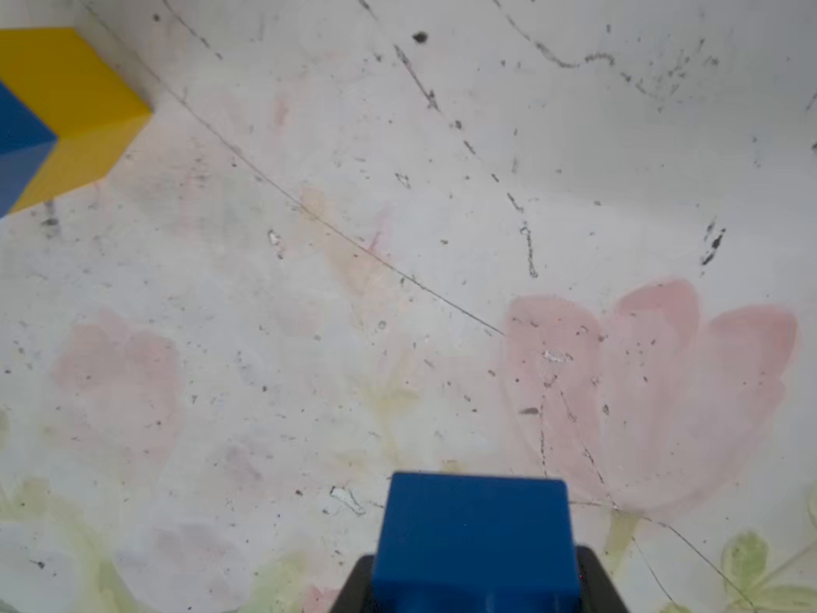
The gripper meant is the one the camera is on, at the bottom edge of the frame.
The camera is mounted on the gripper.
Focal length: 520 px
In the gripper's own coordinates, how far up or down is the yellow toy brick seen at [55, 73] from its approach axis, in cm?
The TCP, moving up or down in the gripper frame to center on the yellow toy brick seen at [55, 73], needs to go 7.1 cm up.

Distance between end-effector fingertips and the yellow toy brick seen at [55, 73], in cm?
The yellow toy brick seen at [55, 73] is 16.4 cm away.

